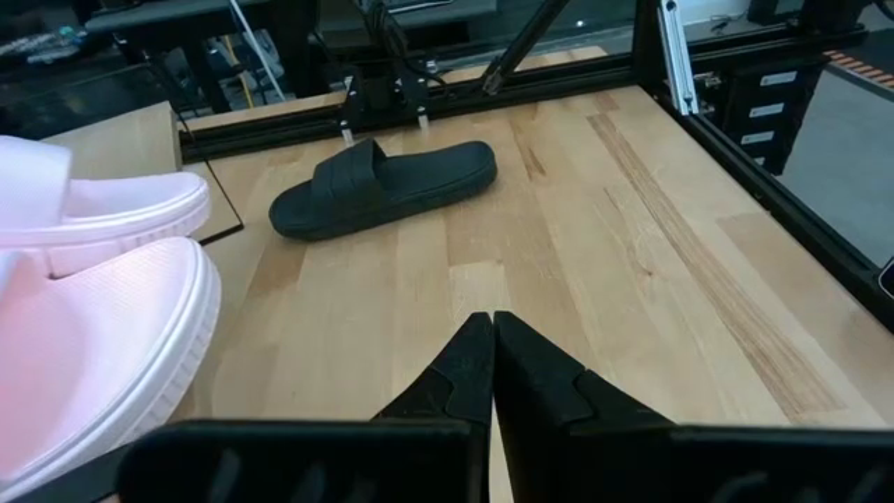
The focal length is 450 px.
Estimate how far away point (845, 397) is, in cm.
26.2
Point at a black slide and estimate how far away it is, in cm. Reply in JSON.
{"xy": [384, 185], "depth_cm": 45.2}
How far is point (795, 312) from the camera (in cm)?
31.0
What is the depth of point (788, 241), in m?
0.360
